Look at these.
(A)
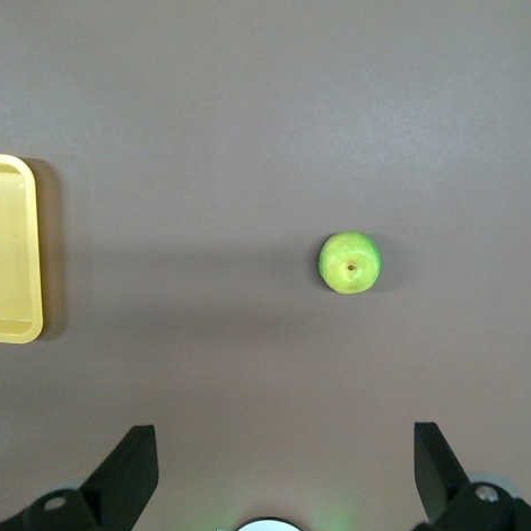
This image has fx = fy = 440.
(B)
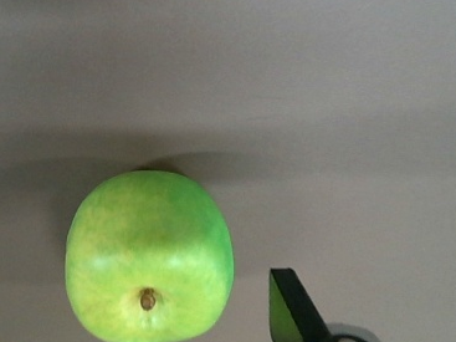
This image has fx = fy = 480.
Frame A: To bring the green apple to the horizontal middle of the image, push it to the left.
